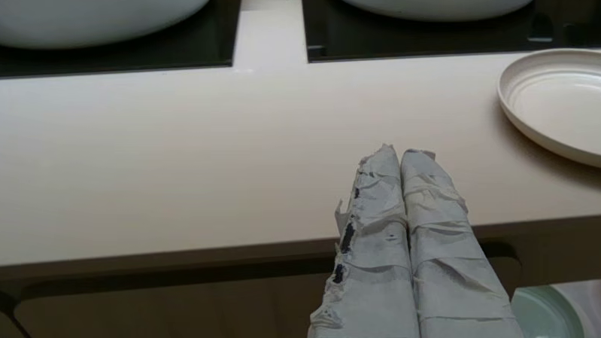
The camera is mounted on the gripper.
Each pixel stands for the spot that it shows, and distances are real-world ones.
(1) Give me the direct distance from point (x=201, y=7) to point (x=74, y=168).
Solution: That's roughly 33.1 centimetres.
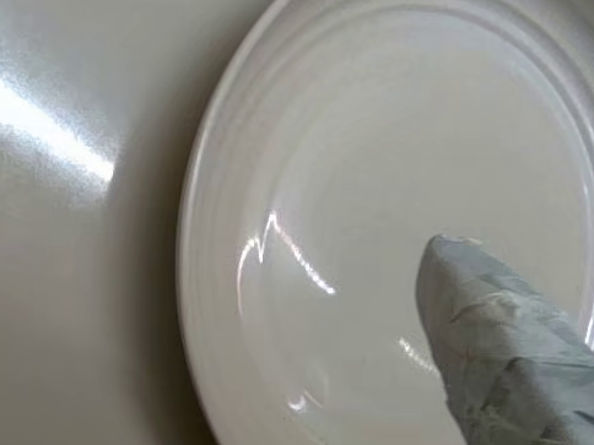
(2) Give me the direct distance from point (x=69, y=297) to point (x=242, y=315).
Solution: That's roughly 5.5 centimetres.
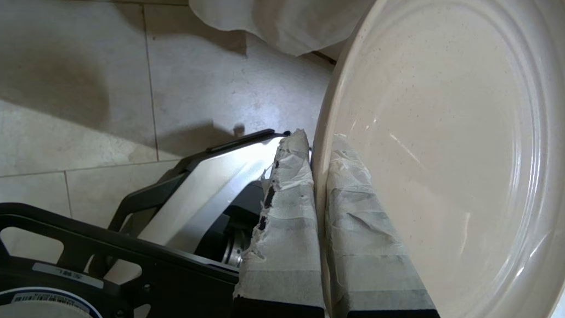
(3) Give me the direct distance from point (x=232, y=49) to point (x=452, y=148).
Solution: That's roughly 70.5 centimetres.
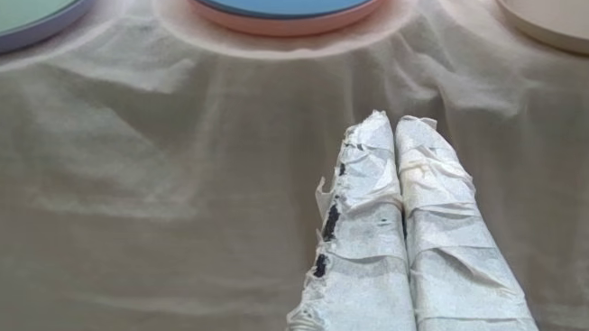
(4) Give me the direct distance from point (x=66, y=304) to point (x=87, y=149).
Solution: That's roughly 13.9 centimetres.
